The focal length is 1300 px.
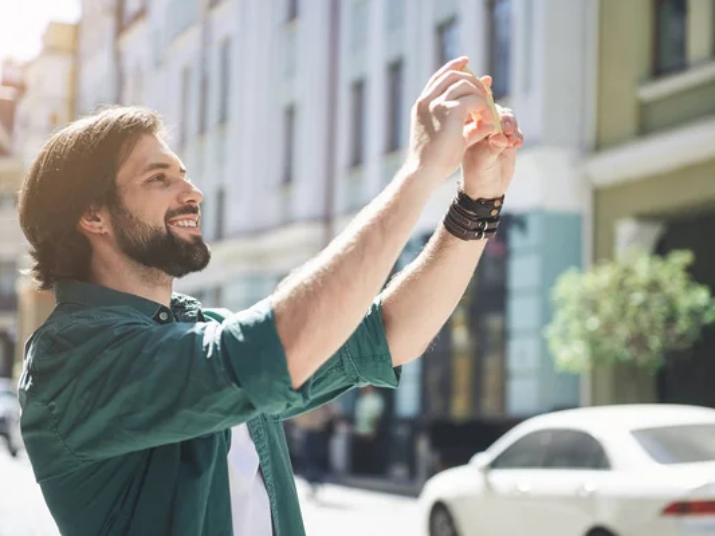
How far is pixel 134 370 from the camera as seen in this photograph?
1800 millimetres

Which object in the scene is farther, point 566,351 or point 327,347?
point 566,351

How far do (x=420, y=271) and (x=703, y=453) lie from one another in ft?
21.5

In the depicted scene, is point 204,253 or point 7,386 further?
point 7,386

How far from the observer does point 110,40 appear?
41.1 m

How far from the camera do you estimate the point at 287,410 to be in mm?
2229

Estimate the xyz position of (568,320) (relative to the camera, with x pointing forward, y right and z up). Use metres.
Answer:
(15.06, 2.44, -0.61)

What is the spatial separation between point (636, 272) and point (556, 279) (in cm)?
393

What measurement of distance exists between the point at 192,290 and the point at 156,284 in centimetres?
3009

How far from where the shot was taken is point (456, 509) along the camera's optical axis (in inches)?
416

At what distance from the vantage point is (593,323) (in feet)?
46.9

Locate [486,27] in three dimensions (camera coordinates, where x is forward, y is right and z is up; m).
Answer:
(19.78, 1.96, 3.66)

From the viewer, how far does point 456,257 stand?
2300 mm

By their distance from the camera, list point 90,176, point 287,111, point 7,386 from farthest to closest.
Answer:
point 7,386 > point 287,111 > point 90,176

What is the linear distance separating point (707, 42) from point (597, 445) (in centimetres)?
822

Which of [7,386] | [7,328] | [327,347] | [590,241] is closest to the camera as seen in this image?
[327,347]

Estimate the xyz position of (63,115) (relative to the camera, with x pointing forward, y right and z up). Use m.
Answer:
(47.84, -10.81, 5.60)

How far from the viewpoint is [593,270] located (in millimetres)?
15719

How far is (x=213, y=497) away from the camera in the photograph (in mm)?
2006

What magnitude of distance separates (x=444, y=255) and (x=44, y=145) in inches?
28.3

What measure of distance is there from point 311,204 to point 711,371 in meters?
10.4

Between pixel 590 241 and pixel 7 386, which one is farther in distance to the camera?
pixel 7 386

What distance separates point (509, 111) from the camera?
7.21 ft
